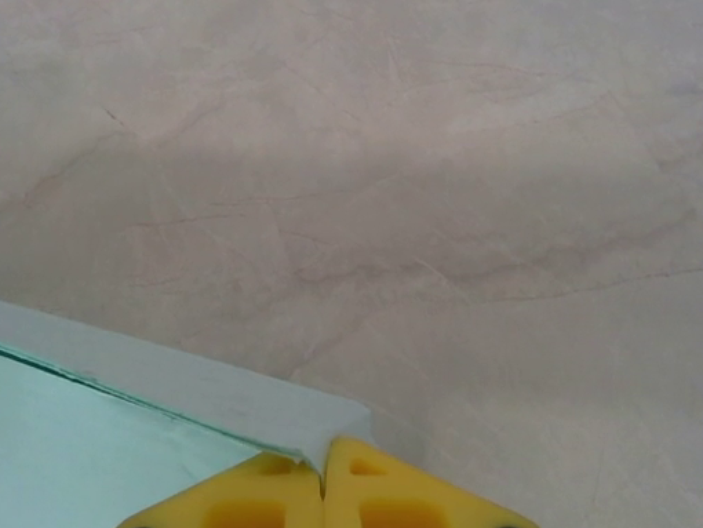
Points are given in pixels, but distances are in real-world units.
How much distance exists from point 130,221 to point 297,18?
0.451ft

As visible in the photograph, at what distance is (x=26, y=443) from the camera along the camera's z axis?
126 millimetres

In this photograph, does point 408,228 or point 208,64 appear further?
point 208,64

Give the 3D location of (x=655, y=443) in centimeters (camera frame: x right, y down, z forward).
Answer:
(10.1, 5.9, 18.5)

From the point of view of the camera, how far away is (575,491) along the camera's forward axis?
0.186m

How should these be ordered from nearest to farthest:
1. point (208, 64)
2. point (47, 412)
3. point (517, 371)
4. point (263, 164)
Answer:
point (47, 412), point (517, 371), point (263, 164), point (208, 64)

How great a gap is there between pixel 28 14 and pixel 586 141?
350 millimetres

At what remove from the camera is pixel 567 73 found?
23.7cm

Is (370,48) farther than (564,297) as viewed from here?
Yes

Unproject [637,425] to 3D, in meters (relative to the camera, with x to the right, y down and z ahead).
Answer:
(0.096, 0.054, 0.188)

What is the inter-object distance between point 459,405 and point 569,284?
0.202 feet

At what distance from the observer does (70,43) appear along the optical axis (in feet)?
1.059

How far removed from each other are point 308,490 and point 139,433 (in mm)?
62

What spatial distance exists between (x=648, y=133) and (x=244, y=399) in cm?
19.6

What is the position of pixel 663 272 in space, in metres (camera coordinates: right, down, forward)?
(0.112, 0.003, 0.202)

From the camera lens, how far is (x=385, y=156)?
245mm

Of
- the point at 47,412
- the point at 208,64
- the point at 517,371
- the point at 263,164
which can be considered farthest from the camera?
the point at 208,64

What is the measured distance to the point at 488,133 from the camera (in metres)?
0.236

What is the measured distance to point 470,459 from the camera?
0.196 m

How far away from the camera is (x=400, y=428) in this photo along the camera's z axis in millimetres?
205

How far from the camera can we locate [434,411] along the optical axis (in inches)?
8.04

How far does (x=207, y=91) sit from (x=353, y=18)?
0.084m

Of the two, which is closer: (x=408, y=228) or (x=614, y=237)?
(x=614, y=237)
